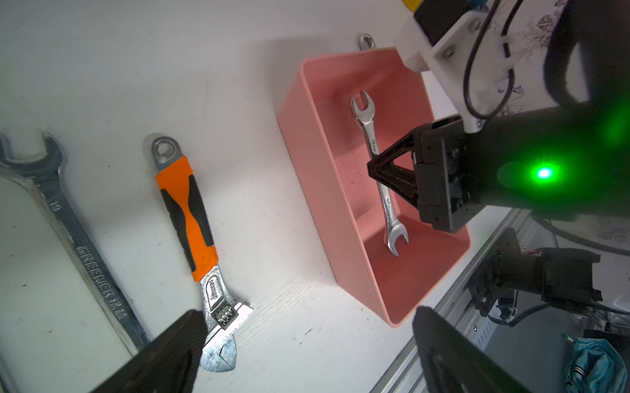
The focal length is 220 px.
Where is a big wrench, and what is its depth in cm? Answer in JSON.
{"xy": [226, 310], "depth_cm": 20.0}
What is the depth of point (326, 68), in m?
0.202
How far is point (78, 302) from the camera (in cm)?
16.3
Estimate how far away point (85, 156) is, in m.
0.172
